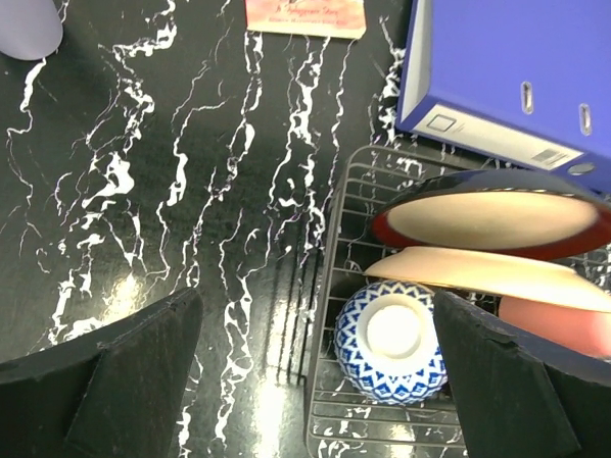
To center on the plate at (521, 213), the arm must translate right.
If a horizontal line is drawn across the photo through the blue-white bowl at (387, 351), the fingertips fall above it.
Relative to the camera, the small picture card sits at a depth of 0.43 meters.
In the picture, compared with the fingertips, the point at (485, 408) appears lower.
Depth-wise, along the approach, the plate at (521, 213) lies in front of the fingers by 0.14 meters.
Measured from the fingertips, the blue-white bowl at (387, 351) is 0.20 meters away.
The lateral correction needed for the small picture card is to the left.
